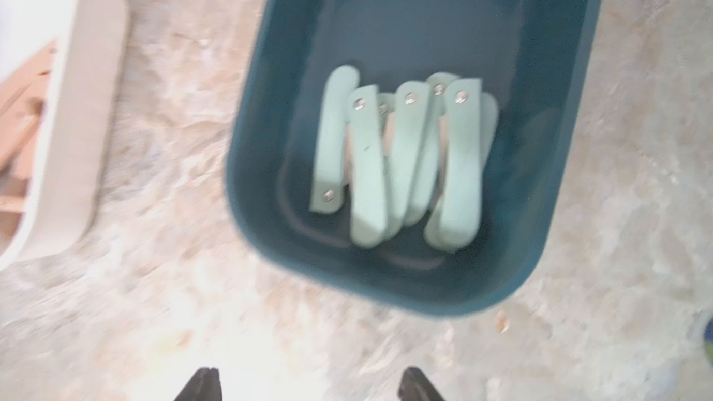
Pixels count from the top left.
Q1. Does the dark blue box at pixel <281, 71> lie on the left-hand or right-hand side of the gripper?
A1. left

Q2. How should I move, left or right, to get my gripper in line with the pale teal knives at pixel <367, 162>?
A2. right

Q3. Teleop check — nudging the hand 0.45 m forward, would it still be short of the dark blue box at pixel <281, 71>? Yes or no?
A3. no

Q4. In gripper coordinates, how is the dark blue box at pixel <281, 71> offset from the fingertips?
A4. 0.020 m to the left, 0.044 m up and 0.181 m forward

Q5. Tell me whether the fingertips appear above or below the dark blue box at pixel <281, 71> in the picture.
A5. below

